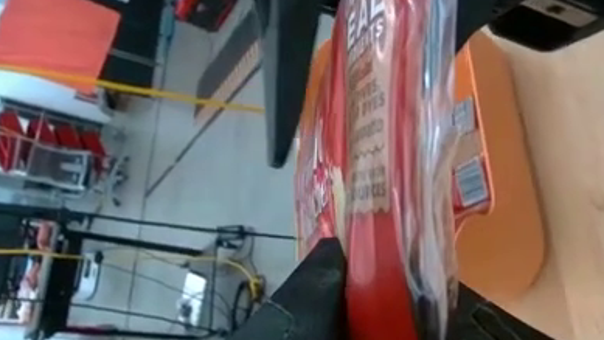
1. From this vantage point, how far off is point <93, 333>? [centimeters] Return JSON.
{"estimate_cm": 284.9}
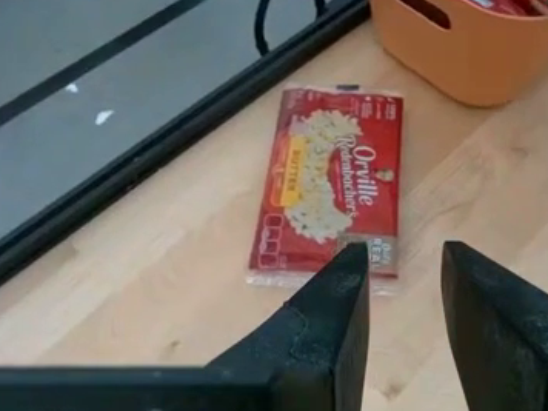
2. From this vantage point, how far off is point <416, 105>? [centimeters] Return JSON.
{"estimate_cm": 41.6}
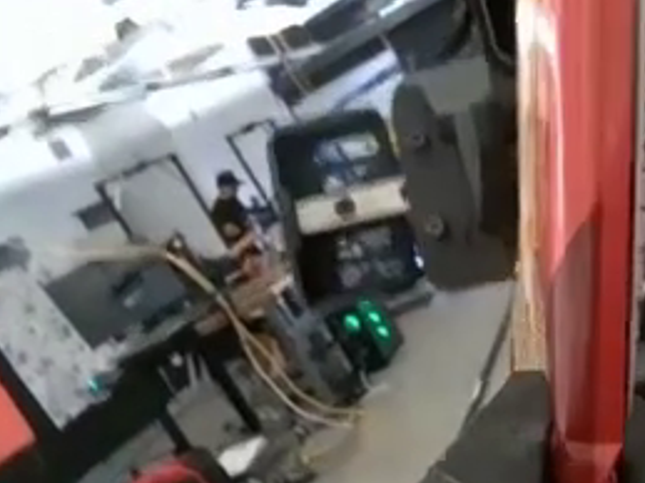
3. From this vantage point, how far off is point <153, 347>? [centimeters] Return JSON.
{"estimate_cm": 444.4}
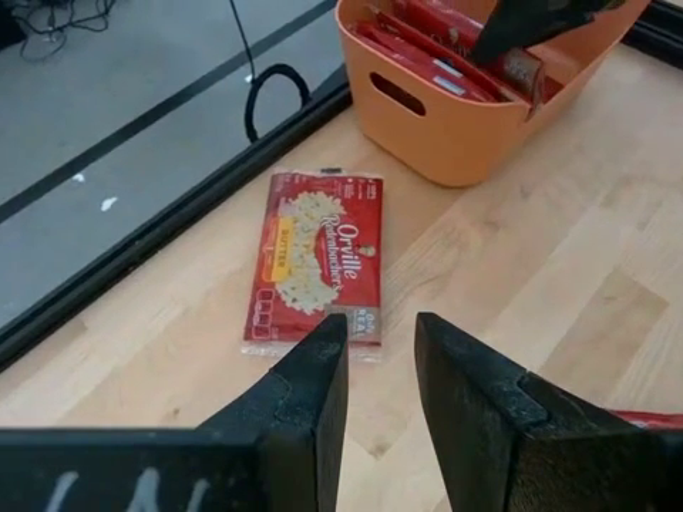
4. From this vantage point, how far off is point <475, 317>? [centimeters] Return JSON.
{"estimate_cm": 36.5}
